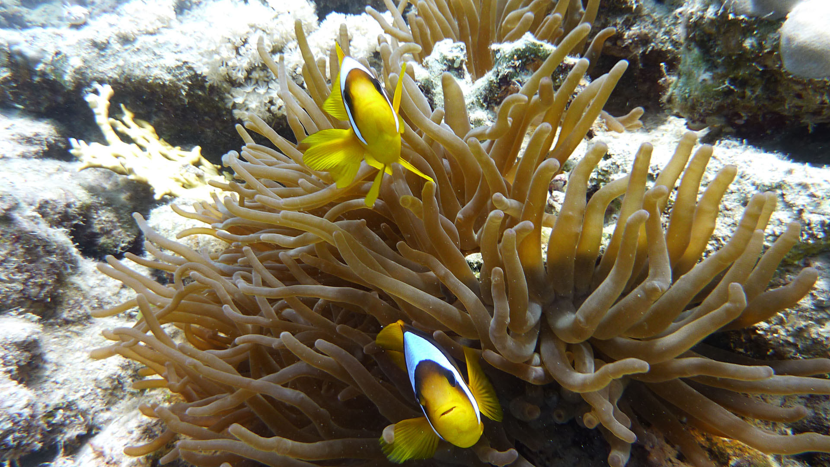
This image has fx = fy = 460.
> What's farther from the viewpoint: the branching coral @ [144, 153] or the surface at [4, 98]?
Looks like the surface at [4, 98].
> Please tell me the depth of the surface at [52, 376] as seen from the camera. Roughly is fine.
Its depth is about 21 cm.
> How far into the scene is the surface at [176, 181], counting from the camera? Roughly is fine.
Somewhere near 33 cm.
